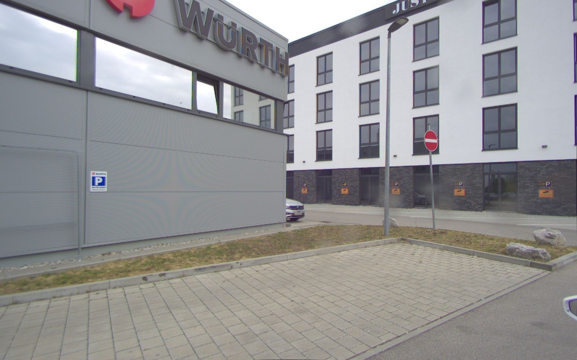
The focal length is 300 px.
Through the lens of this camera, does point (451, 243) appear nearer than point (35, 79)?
No

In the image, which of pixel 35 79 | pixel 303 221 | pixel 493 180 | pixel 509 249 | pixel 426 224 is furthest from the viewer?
pixel 493 180

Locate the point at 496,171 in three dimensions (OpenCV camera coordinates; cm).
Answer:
(1230, -64, 1768)

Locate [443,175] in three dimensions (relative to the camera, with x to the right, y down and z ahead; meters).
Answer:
(9.99, -0.40, 19.35)

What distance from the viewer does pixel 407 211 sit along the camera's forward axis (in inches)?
666

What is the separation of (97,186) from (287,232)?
4821mm

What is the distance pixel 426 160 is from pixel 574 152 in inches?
285

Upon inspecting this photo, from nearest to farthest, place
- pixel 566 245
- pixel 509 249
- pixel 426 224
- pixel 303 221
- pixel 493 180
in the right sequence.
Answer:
pixel 509 249
pixel 566 245
pixel 426 224
pixel 303 221
pixel 493 180

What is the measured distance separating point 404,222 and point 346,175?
40.9 ft

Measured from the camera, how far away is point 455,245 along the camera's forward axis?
6.64 m

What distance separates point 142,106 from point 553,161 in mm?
19901

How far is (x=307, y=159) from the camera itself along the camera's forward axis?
2621 cm

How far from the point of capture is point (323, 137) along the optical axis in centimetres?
2540

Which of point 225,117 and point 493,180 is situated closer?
point 225,117

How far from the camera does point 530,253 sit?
19.2 ft

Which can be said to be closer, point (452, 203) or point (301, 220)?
point (301, 220)

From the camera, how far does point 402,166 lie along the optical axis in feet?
69.0

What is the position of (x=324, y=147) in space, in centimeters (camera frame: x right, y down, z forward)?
(295, -287, 2571)

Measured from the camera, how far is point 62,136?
5599mm

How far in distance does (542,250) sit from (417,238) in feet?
8.02

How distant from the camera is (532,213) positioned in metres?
15.5

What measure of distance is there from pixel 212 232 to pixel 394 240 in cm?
496

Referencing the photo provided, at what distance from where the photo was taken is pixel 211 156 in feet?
27.1
